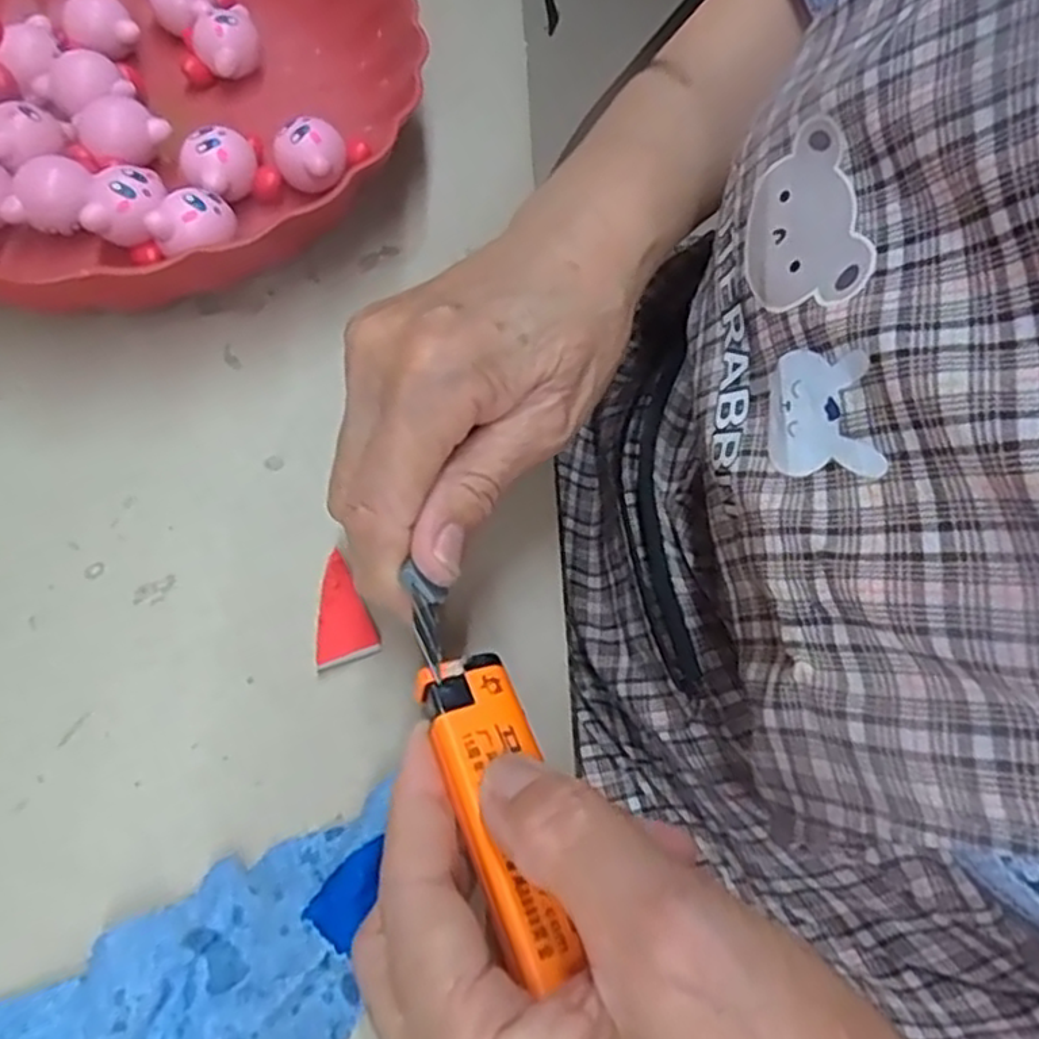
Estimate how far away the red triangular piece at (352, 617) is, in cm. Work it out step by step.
Endpoints: (333, 549), (369, 655)
Actual size ≈ 3.4 cm
Apparent size = √((369 − 333)² + (655 − 549)²) = 112 px
Focal length ≈ 840 px
Depth = focal length × actual size / apparent size = 840 × 3.4 / 112 = 25.5 cm
